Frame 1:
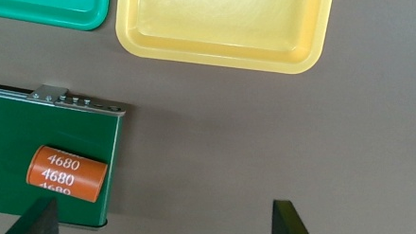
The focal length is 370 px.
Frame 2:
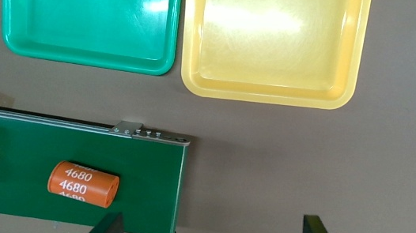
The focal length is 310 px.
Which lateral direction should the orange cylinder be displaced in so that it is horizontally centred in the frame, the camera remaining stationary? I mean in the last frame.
right
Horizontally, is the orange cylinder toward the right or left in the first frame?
left
